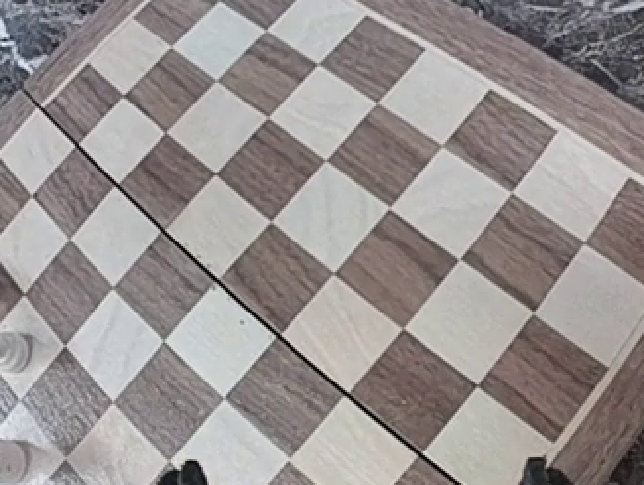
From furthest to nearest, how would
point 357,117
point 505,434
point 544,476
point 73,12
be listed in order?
point 73,12
point 357,117
point 505,434
point 544,476

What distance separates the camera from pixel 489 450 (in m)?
0.201

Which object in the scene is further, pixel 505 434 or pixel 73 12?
pixel 73 12

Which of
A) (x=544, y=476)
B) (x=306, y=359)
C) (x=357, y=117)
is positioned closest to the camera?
(x=544, y=476)

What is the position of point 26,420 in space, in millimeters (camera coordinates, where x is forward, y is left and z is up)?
(238, 113, -70)

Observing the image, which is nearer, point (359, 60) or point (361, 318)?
point (361, 318)

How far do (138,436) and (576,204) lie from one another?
0.563 feet

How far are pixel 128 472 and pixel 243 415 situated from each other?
0.048 m

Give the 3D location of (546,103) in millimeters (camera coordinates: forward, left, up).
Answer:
(234, -82, 50)

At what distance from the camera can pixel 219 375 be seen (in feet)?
0.746

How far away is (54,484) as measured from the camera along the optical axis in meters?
0.228

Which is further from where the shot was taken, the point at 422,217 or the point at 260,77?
the point at 260,77

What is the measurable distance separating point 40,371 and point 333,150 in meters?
0.141

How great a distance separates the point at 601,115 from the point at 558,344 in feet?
0.281

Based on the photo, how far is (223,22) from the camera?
0.277m

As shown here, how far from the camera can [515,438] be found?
0.657ft

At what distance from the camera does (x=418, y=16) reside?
0.847 ft

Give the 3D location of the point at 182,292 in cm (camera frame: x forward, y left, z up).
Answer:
(24.0, 5.0, -1.8)

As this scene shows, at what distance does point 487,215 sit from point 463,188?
0.013 m

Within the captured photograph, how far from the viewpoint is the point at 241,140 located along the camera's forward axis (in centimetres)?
25.6

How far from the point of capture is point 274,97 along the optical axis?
0.259 metres

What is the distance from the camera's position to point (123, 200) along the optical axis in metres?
0.258

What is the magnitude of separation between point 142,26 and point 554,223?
196 mm
